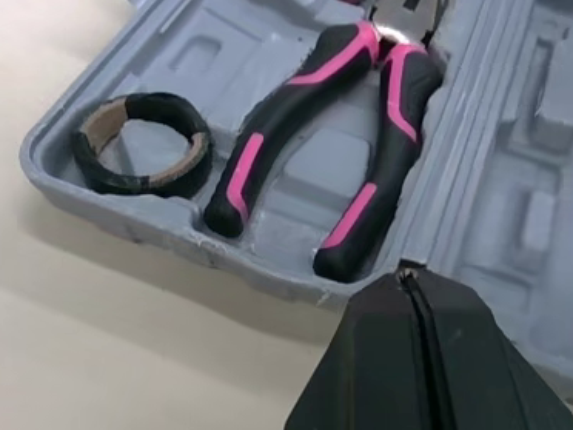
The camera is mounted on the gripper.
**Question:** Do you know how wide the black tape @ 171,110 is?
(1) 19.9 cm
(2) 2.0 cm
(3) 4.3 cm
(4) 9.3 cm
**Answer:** 3

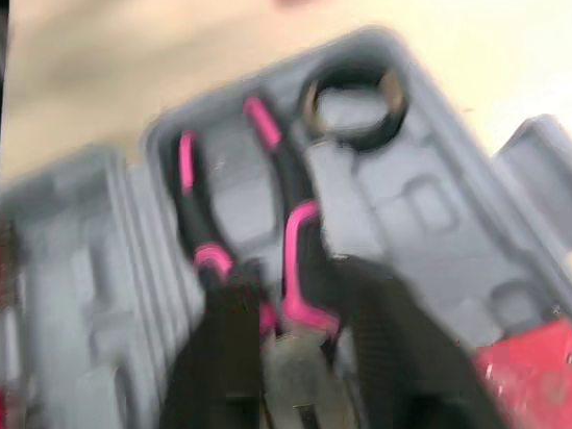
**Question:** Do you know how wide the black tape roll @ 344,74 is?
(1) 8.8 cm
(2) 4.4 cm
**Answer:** 2

